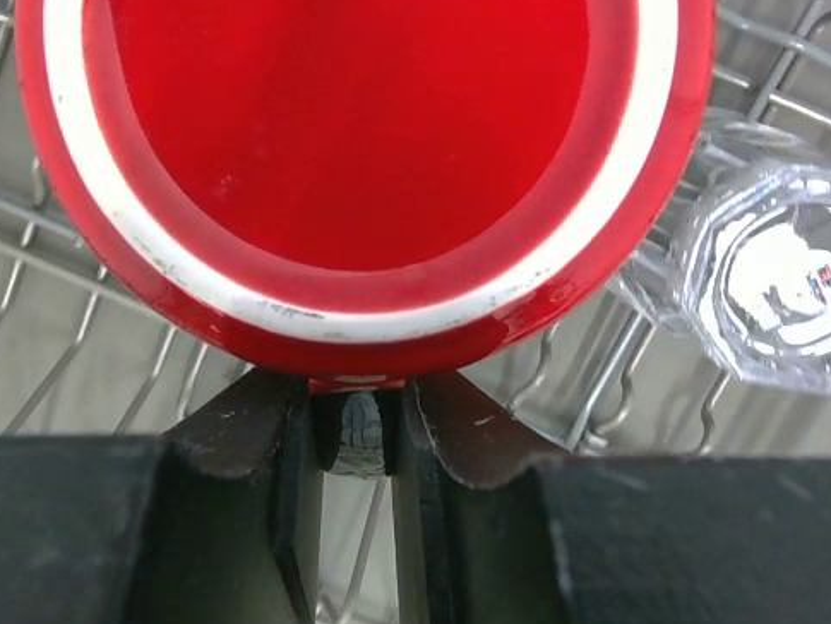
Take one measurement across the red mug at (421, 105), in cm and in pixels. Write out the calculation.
Physical span ≈ 9.5 cm
Edge pixels: (26, 105), (703, 105)
Span in the image = 703 - 26 = 677 px
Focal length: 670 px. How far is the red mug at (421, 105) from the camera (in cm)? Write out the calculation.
Distance = focal length × physical span / span in the image = 670 × 9.5 / 677 = 9.4 cm
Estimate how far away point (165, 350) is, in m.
0.23
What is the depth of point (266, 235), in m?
0.10
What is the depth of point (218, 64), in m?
0.10
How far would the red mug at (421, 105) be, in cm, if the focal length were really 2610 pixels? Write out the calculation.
Distance = focal length × physical span / span in the image = 2610 × 9.5 / 677 = 36.6 cm
